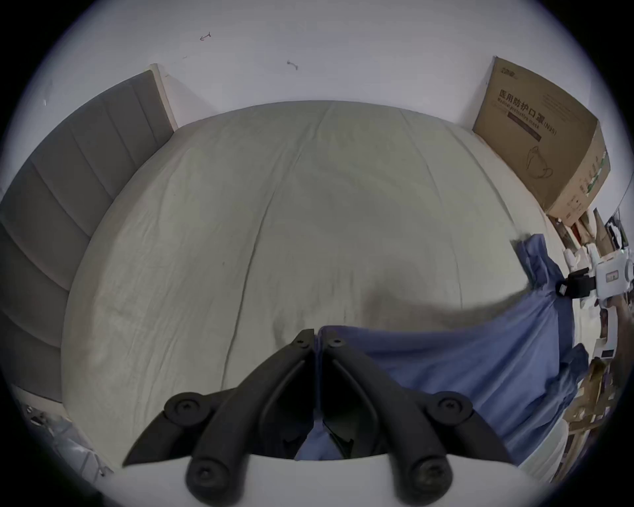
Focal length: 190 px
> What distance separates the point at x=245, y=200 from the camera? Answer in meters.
0.28 m
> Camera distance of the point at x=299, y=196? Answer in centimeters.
28 cm
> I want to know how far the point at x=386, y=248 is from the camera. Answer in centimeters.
23 cm
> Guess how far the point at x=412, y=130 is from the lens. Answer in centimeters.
45 cm
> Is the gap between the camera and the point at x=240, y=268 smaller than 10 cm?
No
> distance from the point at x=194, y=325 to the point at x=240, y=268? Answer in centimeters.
9 cm
